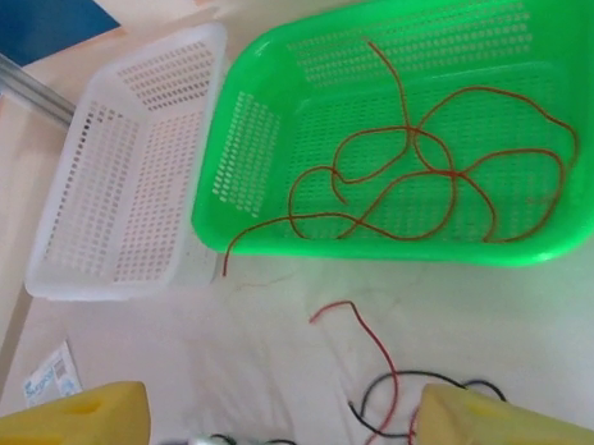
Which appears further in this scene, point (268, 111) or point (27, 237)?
point (27, 237)

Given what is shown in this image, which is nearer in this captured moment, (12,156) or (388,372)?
(388,372)

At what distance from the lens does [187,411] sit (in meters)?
0.545

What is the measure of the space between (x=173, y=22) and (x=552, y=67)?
18.33 inches

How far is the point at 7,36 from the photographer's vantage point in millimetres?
742

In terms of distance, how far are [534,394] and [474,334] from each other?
63mm

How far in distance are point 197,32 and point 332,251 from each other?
37.0cm

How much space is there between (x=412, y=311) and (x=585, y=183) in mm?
181

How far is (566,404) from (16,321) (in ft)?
2.603

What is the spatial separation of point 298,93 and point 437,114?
173 millimetres

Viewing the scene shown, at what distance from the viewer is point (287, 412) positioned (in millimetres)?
487

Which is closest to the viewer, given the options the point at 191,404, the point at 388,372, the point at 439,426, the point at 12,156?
the point at 439,426

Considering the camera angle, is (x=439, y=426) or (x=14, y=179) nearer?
(x=439, y=426)

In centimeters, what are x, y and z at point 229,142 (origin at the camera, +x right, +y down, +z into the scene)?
(-7.5, -8.8, 55.5)

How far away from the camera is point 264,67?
57.8 centimetres

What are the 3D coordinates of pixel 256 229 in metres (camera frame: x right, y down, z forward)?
(-0.044, 0.008, 0.546)

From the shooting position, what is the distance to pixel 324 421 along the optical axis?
0.465 m

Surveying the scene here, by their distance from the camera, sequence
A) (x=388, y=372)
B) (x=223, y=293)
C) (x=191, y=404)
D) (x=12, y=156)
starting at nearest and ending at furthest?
(x=388, y=372), (x=191, y=404), (x=223, y=293), (x=12, y=156)

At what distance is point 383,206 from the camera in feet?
1.688

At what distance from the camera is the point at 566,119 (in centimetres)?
45.4

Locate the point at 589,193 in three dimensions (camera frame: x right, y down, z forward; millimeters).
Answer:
(193, -19, 338)

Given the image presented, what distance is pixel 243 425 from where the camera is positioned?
19.89 inches

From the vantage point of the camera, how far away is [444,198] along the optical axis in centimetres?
48.4
